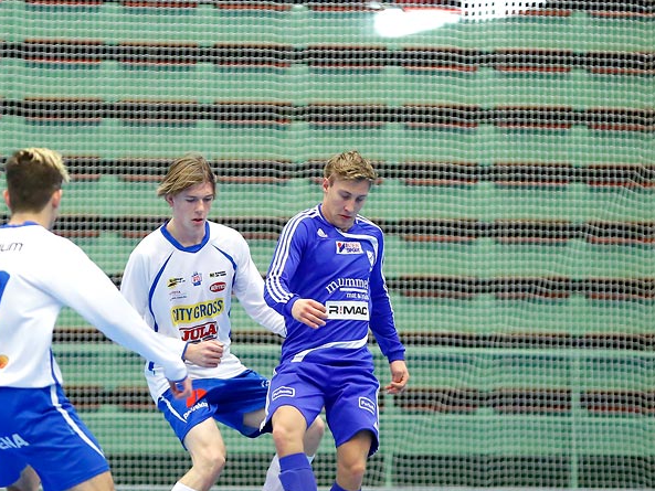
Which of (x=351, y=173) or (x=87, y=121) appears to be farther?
(x=87, y=121)

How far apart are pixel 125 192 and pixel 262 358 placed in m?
1.86

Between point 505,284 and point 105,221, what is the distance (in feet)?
11.2

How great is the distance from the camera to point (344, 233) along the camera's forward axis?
17.7 meters

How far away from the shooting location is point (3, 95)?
30117 millimetres

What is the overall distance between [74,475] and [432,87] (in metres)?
18.5

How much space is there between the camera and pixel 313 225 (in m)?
17.7

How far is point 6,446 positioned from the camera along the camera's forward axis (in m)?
12.7

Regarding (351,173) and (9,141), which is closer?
(351,173)

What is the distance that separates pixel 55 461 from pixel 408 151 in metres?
18.5

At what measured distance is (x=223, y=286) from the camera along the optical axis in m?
17.2

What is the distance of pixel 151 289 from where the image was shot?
1696 cm

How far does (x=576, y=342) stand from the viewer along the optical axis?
101 feet

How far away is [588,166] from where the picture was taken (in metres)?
30.9

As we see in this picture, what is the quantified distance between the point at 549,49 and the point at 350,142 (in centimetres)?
191

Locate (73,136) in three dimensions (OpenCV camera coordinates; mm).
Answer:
(-2112, -909, 30275)

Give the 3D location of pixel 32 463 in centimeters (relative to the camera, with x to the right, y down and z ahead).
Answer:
(-103, 77, 1273)

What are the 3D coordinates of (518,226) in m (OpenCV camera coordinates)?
(1.62, -0.16, 30.84)

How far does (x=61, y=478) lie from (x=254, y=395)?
212 inches

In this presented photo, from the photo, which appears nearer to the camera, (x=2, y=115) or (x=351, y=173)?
(x=351, y=173)

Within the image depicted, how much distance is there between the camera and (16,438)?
1262cm
